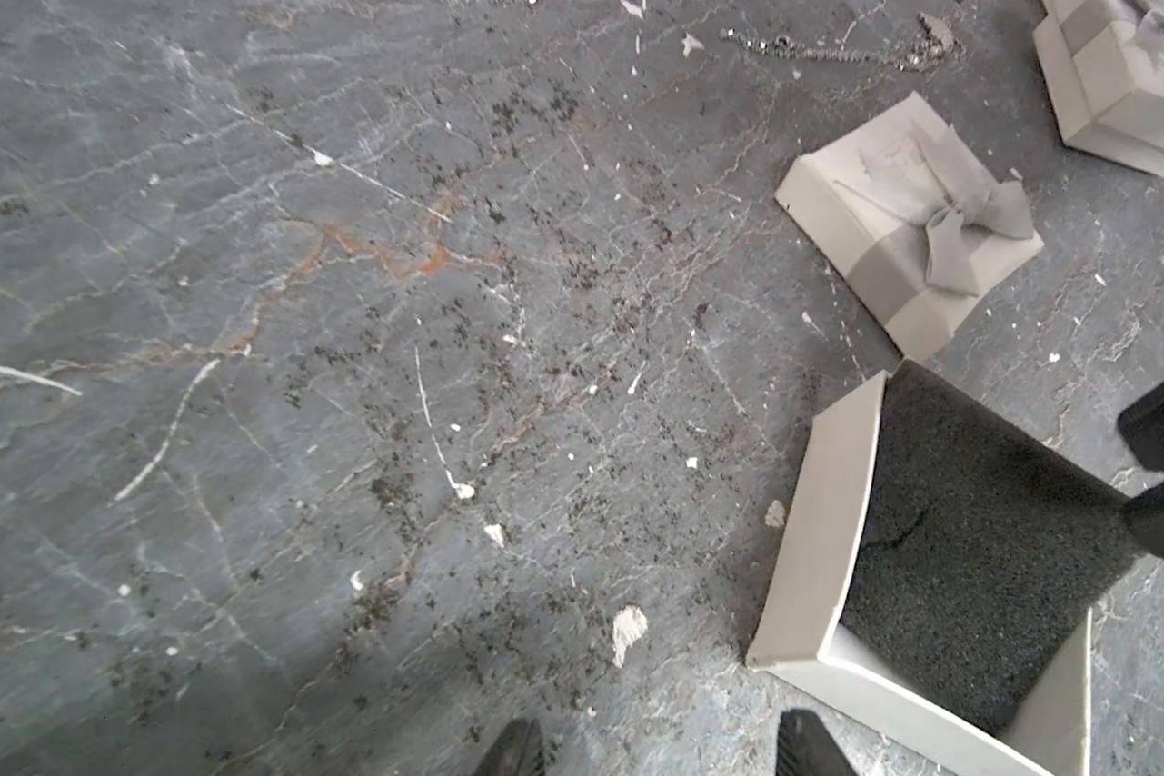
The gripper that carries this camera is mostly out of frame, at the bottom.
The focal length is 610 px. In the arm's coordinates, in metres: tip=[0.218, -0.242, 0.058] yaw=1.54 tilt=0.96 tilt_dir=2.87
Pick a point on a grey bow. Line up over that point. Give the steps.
Grey bow: pixel (955, 254)
Spot straight below the gripper: (595, 748)
Offset right in the image ~ 0.105 m
Offset up in the image ~ 0.131 m
Image right, in the arm's axes = (cos(yaw), sin(yaw)) = (cos(1.54), sin(1.54)) = (0.031, 1.000)
Image up, in the arm's axes = (-sin(yaw), cos(yaw)) = (-1.000, 0.031)
Move = offset right * image right + offset up * image up = 0.105 * (0.031, 1.000) + 0.131 * (-1.000, 0.031) = (-0.128, 0.109) m
Target = tip + move = (0.218, -0.242) + (-0.128, 0.109) = (0.090, -0.133) m
Distance to move = sqrt((-0.128)**2 + 0.109**2) = 0.168 m
Lined up before moving (within 0.02 m)? 0.168 >= 0.02, so no
